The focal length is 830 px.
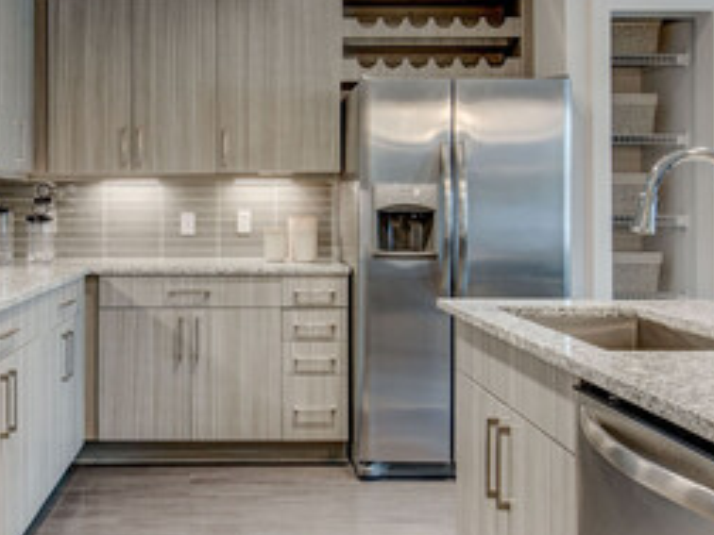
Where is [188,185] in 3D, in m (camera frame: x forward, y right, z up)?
(4.23, -0.90, 0.44)

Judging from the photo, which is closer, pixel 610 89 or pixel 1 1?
pixel 1 1

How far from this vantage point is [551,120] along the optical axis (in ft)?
12.2

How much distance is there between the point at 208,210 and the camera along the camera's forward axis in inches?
168

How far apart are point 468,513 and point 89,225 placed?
8.60 feet

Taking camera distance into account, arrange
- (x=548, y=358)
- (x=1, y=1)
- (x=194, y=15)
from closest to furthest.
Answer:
1. (x=548, y=358)
2. (x=1, y=1)
3. (x=194, y=15)

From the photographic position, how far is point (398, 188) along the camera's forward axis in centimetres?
367

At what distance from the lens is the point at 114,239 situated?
4.20 m

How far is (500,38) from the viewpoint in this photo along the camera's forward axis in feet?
13.6

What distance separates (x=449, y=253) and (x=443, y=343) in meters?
0.41

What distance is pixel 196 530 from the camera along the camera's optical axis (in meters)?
3.05

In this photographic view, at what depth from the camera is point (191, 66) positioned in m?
3.89

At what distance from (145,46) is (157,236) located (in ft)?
3.24

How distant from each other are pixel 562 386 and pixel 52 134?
117 inches

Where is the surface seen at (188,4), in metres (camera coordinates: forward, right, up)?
(3.86, -0.83, 1.29)

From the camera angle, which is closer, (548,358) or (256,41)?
(548,358)

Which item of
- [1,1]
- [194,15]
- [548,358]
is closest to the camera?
[548,358]

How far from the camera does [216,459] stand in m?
3.87

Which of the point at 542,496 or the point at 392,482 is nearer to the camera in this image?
the point at 542,496

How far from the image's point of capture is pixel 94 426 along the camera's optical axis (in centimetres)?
371

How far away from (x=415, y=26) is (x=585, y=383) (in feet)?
9.79

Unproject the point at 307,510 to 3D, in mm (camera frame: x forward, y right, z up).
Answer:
(3321, -220, -932)

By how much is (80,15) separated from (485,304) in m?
2.52
